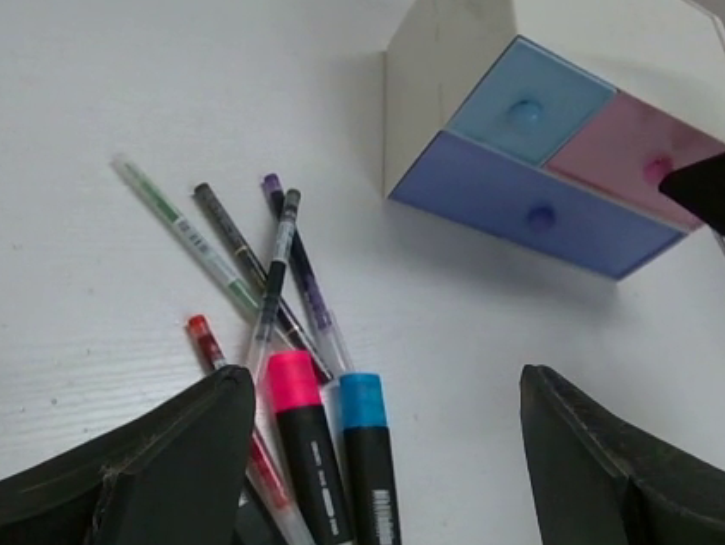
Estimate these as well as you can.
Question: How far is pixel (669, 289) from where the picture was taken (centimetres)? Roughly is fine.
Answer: 60 centimetres

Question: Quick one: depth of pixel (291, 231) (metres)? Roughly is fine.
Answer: 0.41 metres

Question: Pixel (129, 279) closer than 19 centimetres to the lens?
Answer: nope

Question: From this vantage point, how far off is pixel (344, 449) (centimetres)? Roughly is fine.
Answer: 37 centimetres

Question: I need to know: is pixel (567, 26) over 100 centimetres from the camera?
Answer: nope

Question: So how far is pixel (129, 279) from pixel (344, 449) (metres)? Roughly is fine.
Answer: 0.15 metres

